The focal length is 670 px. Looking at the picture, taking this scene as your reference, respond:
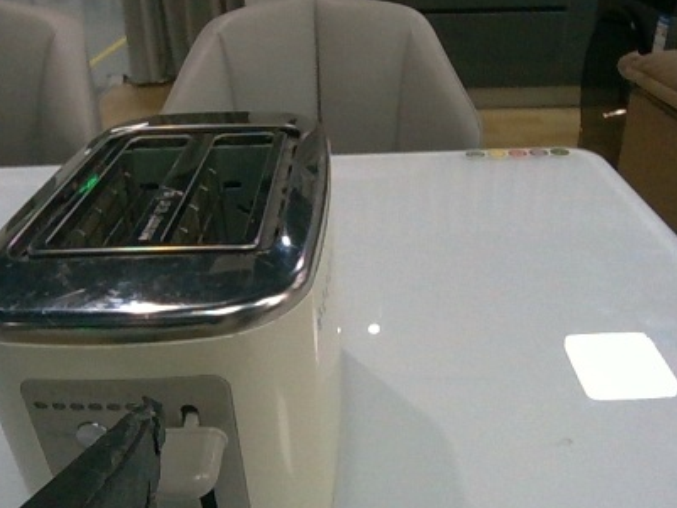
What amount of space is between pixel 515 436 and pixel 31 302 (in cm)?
32.0

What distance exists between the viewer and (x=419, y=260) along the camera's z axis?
2.114 ft

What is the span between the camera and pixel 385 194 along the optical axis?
0.770m

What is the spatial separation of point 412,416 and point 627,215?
0.390 metres

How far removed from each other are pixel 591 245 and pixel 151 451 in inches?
24.83

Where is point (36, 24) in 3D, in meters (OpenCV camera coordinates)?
(-0.452, -0.344, 1.014)

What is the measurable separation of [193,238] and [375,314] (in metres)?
0.246

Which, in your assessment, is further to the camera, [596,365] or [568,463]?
[596,365]

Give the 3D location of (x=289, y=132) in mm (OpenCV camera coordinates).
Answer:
(-31, -76, 425)

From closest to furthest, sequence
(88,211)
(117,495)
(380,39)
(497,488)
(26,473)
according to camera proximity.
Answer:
(117,495) → (26,473) → (88,211) → (497,488) → (380,39)

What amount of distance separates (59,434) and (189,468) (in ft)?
0.199

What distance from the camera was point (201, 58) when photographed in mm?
975

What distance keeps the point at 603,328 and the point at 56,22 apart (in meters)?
0.899

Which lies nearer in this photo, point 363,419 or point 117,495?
point 117,495

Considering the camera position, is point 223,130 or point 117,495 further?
point 223,130

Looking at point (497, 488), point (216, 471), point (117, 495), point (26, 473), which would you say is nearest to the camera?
point (117, 495)

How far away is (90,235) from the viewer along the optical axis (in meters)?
0.333

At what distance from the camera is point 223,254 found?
283mm

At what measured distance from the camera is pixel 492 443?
0.442 metres

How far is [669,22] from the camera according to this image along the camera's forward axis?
5.585 ft

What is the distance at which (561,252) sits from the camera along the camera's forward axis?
2.135 ft

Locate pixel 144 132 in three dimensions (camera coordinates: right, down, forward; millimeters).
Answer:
(-123, -77, 431)

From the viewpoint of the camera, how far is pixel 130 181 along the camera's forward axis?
0.409 metres
